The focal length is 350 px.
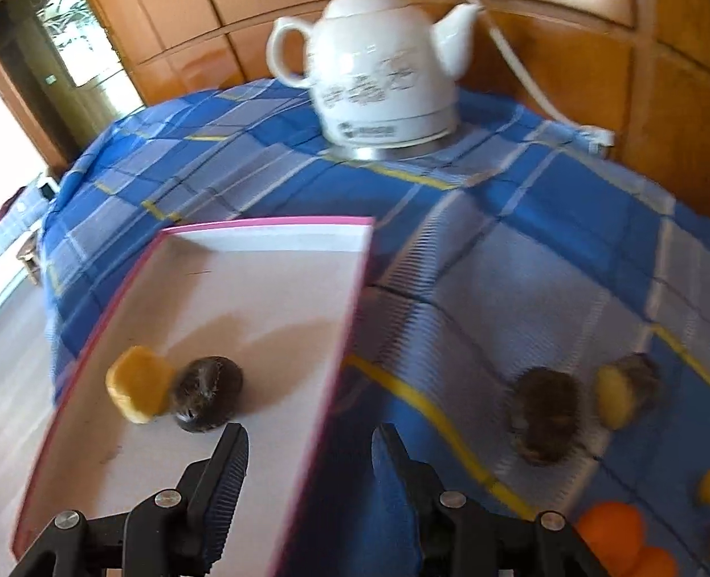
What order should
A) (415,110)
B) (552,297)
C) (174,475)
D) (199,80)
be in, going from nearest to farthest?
(174,475) → (552,297) → (415,110) → (199,80)

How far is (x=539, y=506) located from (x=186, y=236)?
31.7 cm

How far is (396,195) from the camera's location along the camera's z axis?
0.941 feet

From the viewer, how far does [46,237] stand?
473mm

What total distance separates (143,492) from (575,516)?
24.3 centimetres

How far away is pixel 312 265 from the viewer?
24.7 centimetres

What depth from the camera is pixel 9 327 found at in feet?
4.156

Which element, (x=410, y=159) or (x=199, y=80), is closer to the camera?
(x=410, y=159)

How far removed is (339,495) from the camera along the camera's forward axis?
0.141 metres

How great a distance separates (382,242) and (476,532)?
0.212 meters

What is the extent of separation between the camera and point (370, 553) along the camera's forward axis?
0.378 ft

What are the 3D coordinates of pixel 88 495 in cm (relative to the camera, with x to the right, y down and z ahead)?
(-17.6, 13.3, 15.1)

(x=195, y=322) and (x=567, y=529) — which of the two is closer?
(x=567, y=529)

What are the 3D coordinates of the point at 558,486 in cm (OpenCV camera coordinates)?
(10.7, 9.2, 13.4)

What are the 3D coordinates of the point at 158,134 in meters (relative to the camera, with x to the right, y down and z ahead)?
(-0.404, -0.351, 0.619)

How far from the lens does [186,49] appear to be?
2.384 feet

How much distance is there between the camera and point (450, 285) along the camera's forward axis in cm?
20.2

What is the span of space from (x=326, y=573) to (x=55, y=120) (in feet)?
14.654

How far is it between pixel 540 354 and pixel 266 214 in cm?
24.9

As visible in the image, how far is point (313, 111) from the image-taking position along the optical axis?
441 millimetres

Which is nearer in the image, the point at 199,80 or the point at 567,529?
the point at 567,529

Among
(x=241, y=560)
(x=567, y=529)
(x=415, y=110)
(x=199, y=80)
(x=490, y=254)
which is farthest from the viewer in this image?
(x=199, y=80)

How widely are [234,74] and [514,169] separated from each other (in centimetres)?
73.6
